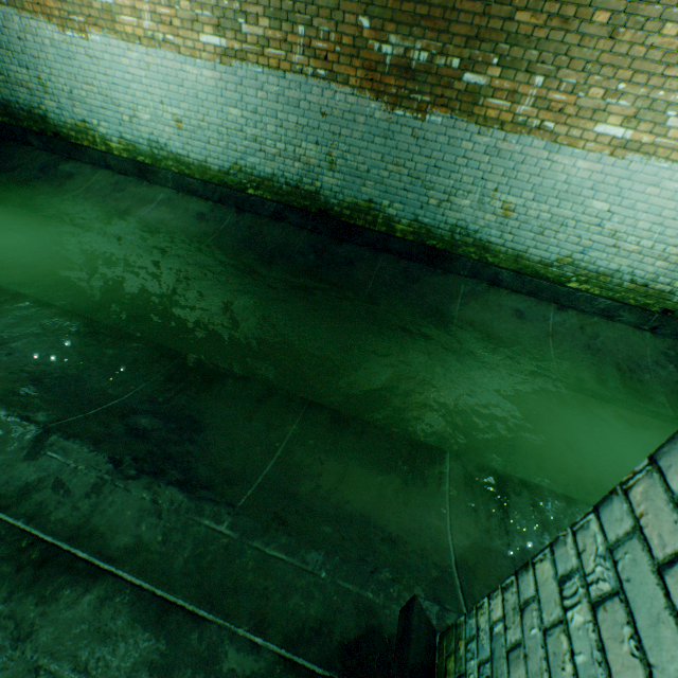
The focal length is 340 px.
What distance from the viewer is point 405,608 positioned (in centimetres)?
151

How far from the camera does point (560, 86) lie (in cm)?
369

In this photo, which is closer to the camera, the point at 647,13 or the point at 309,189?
the point at 647,13

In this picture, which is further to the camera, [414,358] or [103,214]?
[103,214]

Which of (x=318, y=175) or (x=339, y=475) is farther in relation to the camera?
(x=318, y=175)

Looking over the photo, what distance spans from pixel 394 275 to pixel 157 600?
171 inches

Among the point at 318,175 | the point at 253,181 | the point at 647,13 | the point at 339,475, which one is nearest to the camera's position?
the point at 339,475

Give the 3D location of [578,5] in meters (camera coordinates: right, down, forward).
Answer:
(2.31, -3.21, 3.27)

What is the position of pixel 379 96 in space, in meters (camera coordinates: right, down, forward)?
(0.51, -3.03, 4.25)

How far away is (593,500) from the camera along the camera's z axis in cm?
286

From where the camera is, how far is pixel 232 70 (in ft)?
15.0

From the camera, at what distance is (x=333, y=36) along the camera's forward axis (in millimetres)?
4039

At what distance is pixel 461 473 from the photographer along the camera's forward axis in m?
2.67

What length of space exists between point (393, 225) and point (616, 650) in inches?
197

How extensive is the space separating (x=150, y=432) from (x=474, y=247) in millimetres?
4570

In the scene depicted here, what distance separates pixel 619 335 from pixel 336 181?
446 centimetres

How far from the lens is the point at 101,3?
460cm

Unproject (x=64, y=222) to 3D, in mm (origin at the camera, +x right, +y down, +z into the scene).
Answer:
(-4058, -1712, 5004)

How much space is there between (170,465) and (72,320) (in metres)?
2.17

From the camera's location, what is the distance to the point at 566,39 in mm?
3455

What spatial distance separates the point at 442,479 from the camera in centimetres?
259

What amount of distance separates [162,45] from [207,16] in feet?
2.71

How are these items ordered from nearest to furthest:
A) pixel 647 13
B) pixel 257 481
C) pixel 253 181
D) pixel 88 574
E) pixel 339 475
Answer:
pixel 88 574
pixel 257 481
pixel 339 475
pixel 647 13
pixel 253 181
